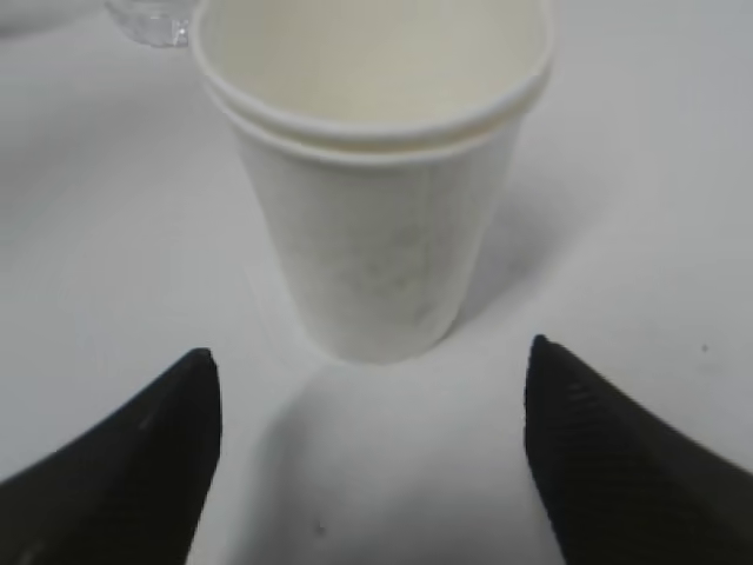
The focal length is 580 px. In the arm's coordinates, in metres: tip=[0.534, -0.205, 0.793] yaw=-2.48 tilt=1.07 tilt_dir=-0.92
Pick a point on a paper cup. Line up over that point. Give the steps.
Paper cup: at (378, 224)
Going straight down, the gripper lands at: (367, 449)
Gap right in the image ≈ 0.000 m
Gap up in the image ≈ 0.026 m
Image right, in the arm's axes = (cos(yaw), sin(yaw)) = (cos(-2.48), sin(-2.48)) = (-0.789, -0.614)
Image up, in the arm's axes = (-sin(yaw), cos(yaw)) = (0.614, -0.789)
Move = gap right · image right + gap up · image up = 0.000 · (-0.789, -0.614) + 0.026 · (0.614, -0.789) = (0.016, -0.021) m
New position = tip + move = (0.534, -0.205) + (0.016, -0.021) = (0.550, -0.226) m
Length of the move = √(0.016² + (-0.021)²) = 0.026 m
Lined up before moving (within 0.02 m)? 0.026 ≥ 0.02, so no
